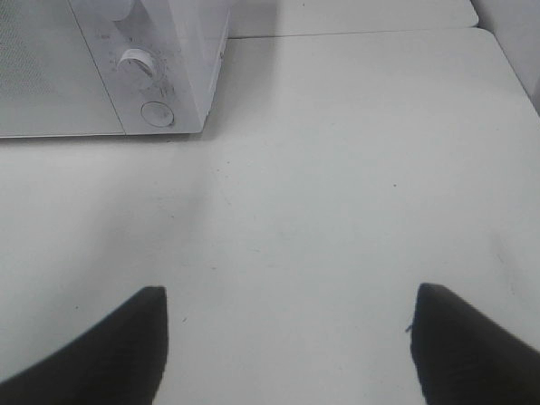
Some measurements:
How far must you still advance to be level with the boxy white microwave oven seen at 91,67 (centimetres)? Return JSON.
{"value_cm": 39.2}
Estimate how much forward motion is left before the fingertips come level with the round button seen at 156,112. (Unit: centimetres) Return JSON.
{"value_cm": 41.6}
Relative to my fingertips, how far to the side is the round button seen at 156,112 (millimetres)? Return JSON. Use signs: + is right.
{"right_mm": -142}
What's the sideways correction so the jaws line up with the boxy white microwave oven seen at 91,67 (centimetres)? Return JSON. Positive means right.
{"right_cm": -19.6}
